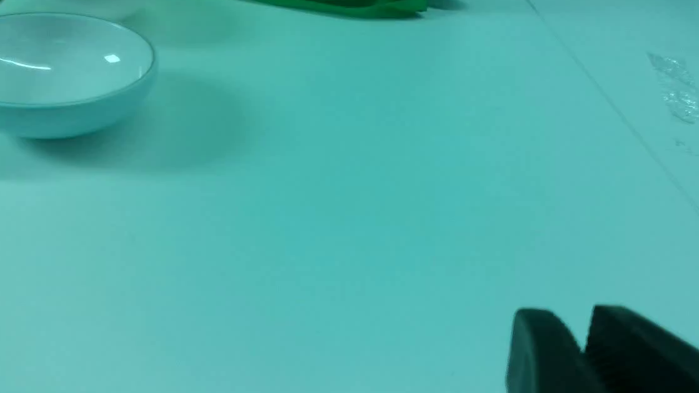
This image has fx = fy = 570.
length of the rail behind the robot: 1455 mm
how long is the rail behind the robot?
The rail behind the robot is 1455 mm long.
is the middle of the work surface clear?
Yes, it's clear.
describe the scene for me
The wrist camera is looking at a mostly empty surface with a strong teal tint. A shallow glossy dish sits at the upper left, and something bright green is cut off by the top edge. The dark gripper tips poke in at the lower right.
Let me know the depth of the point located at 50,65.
approx. 42.6 centimeters
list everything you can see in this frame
A pale glossy bowl, part of another light-colored item behind it, part of a green object, some clear tape-like patches, and dark gripper fingers over a light teal-looking surface.
